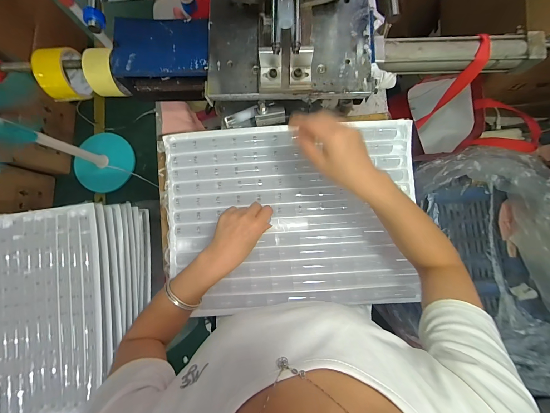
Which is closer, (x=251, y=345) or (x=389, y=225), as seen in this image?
(x=251, y=345)

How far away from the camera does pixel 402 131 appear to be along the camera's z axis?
468 millimetres

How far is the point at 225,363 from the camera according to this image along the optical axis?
22.9 centimetres

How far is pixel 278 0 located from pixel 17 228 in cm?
74.5

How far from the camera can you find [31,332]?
0.572 meters

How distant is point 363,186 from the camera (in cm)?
31.7

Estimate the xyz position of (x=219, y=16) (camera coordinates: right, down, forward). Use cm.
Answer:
(-8.8, -29.9, 39.7)

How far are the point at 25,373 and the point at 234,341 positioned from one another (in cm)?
65.3

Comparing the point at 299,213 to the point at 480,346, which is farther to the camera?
the point at 299,213

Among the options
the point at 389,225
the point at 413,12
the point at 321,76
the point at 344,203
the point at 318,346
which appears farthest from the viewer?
the point at 413,12

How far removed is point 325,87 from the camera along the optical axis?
0.382m

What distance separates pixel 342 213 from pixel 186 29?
0.417 metres

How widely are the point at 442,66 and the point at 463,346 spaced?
1.446 feet

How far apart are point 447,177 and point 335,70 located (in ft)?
1.474

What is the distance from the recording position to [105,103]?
1196 mm

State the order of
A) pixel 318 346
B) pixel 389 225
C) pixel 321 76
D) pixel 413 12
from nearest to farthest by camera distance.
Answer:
pixel 318 346, pixel 389 225, pixel 321 76, pixel 413 12

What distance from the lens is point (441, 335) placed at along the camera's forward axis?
251 mm

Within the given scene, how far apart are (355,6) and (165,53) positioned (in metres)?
0.314

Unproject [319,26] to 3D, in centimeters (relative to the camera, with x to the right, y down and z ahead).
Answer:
(6.9, -28.0, 39.2)

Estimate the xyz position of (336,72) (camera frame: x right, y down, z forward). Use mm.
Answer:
(94, -204, 383)

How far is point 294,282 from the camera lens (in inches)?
17.93

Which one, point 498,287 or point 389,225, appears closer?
point 389,225

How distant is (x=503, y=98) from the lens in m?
0.720
